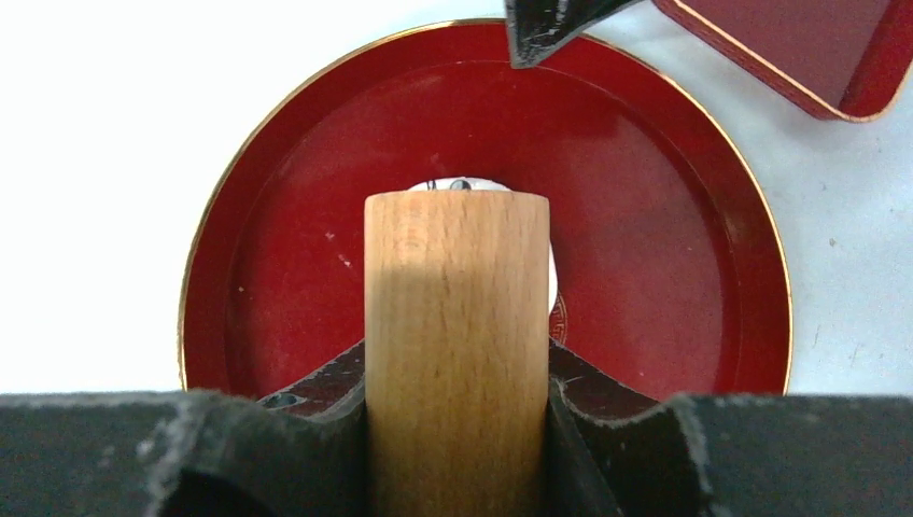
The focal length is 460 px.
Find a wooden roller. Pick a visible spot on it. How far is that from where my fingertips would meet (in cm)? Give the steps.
Where the fingertips would meet: at (458, 314), depth ~ 14.9 cm
Wooden roller: at (454, 241), depth ~ 7.8 cm
Ahead = object depth - fingertip depth = 7.8 - 14.9 = -7.1 cm
Right of the fingertips ~ 0.0 cm
Down from the fingertips ~ -2.0 cm
Distance = sqrt(ahead**2 + right**2 + down**2) = sqrt((-7.1)**2 + 0.0**2 + (-2.0)**2) = 7.4 cm
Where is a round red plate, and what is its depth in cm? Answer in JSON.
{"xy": [581, 129], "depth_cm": 25.2}
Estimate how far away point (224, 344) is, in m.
0.223
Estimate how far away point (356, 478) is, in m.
0.070
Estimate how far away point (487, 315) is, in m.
0.080
